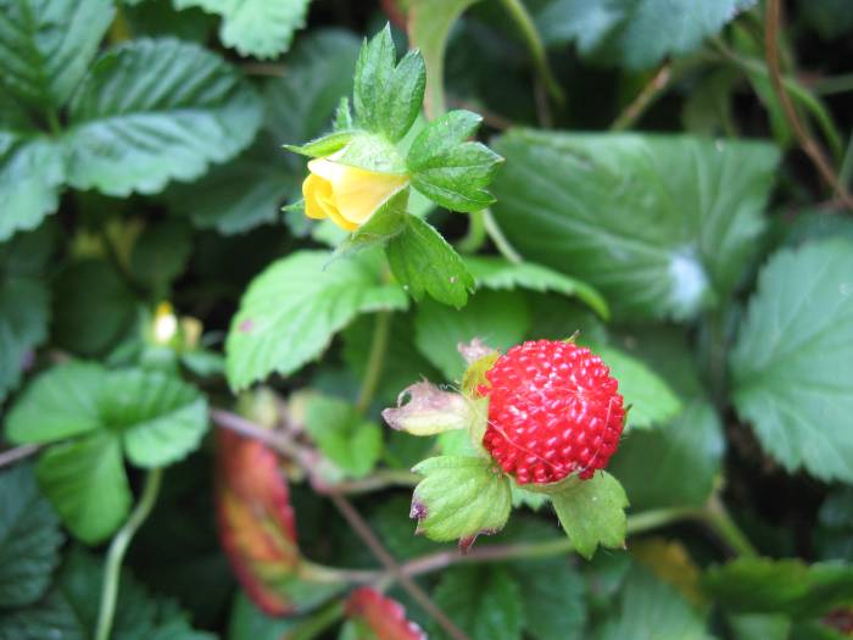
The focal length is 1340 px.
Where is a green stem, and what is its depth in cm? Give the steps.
Location: (374, 361)
Endpoints: (362, 413), (386, 311)
Apparent size = √((386 - 362)² + (413 - 311)²) = 105 px
Actual size ≈ 1.2 cm
Distance = focal length × actual size / apparent size = 1340 × 1.2 / 105 = 15.3 cm
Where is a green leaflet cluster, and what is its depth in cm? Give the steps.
Location: (418, 163)
Endpoints: (372, 39), (452, 305)
Apparent size = √((452 - 372)² + (305 - 39)²) = 278 px
Actual size ≈ 2.3 cm
Distance = focal length × actual size / apparent size = 1340 × 2.3 / 278 = 11.1 cm
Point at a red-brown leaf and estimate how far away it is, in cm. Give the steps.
Location: (255, 519)
Endpoints: (238, 434), (274, 615)
Apparent size = √((274 - 238)² + (615 - 434)²) = 185 px
Actual size ≈ 2.1 cm
Distance = focal length × actual size / apparent size = 1340 × 2.1 / 185 = 15.2 cm
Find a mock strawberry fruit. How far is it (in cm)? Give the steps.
Location: (551, 412)
Endpoints: (522, 345), (583, 478)
Apparent size = √((583 - 522)² + (478 - 345)²) = 146 px
Actual size ≈ 1.2 cm
Distance = focal length × actual size / apparent size = 1340 × 1.2 / 146 = 11.0 cm
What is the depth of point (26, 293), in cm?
15.8
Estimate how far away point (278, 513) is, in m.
0.151
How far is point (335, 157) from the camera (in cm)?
11.0
